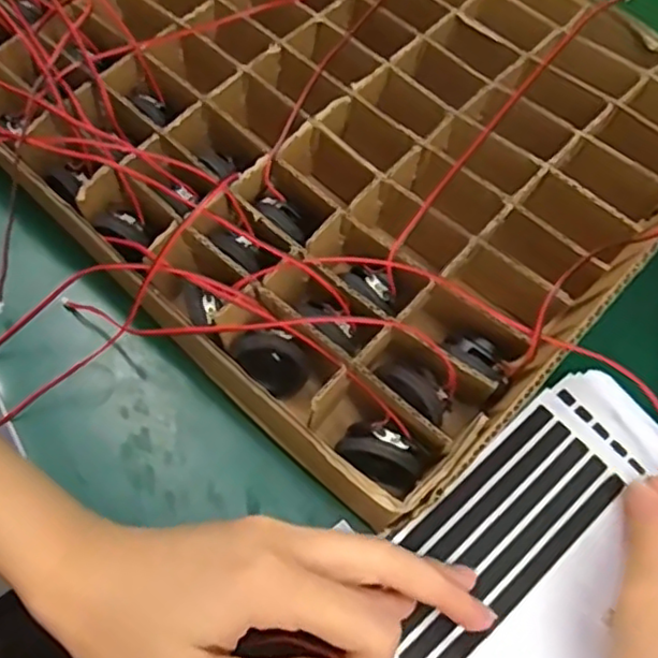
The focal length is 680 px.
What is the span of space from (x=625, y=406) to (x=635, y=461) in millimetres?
24

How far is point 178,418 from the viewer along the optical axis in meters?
0.284

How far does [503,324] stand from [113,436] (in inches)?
6.33

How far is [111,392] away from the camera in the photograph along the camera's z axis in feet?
0.927

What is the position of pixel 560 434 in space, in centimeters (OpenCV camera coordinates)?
(9.2, 4.2, 29.3)

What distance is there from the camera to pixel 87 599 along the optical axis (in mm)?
210

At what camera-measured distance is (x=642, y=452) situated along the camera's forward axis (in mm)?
293

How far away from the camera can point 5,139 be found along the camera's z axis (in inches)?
10.61

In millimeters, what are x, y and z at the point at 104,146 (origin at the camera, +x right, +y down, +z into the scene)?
(-92, -75, 264)

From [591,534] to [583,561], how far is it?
0.011m

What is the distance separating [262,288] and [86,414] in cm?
9.5

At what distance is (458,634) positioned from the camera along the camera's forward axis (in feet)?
0.851

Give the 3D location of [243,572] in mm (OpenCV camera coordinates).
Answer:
(-26, 72, 204)

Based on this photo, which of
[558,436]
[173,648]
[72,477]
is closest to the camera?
[173,648]

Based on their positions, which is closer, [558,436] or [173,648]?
[173,648]

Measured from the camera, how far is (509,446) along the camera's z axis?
288mm

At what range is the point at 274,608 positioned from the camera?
203 mm

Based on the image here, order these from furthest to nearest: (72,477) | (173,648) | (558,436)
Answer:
(558,436), (72,477), (173,648)

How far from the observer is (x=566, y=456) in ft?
0.952

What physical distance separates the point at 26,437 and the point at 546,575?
0.695 feet

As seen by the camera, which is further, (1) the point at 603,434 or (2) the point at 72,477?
(1) the point at 603,434

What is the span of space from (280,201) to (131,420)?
0.371 ft
